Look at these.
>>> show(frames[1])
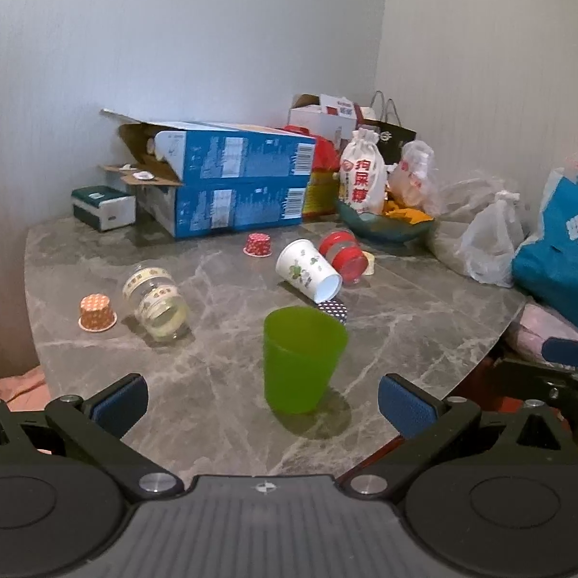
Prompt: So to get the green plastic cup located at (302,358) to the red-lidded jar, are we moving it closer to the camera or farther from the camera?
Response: farther

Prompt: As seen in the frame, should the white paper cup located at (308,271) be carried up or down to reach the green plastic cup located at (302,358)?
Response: down

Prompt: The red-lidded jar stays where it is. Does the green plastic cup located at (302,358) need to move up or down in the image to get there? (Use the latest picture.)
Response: up

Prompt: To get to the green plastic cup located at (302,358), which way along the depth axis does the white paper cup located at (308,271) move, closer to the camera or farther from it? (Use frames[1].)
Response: closer

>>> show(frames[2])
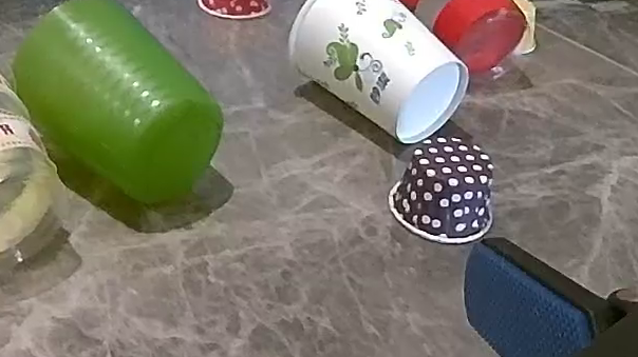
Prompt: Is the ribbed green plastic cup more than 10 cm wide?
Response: no

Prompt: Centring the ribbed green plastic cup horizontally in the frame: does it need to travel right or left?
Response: right

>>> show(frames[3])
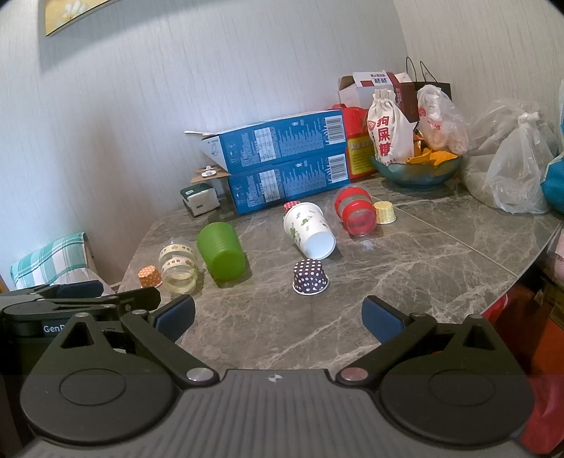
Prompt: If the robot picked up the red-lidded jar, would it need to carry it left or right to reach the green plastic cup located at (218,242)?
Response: left

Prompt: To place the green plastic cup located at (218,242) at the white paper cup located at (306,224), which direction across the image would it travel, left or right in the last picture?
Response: right

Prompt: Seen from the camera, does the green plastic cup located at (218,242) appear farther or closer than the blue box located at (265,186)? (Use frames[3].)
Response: closer

